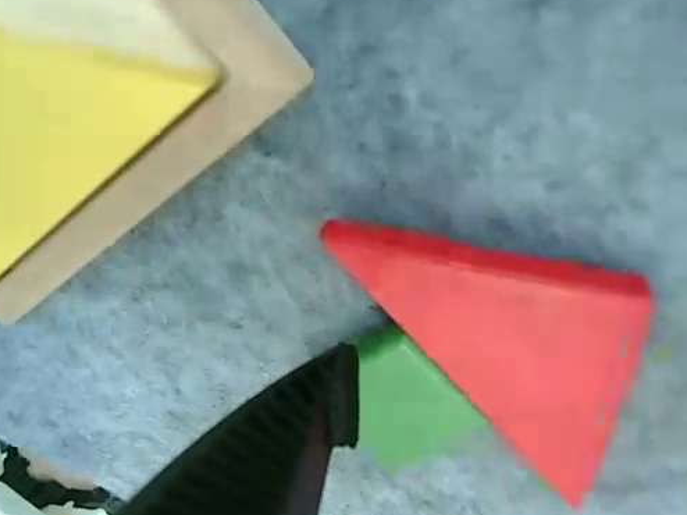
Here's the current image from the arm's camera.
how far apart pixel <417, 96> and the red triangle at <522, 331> around 2.0 in
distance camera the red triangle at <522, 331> around 4.9 in
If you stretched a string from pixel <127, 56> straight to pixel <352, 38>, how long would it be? around 1.7 in
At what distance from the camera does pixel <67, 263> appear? around 6.3 in
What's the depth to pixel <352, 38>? around 4.5 in
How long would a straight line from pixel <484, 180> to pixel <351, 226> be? around 1.1 in
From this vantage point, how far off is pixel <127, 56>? around 4.9 in
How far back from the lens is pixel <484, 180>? around 4.8 in
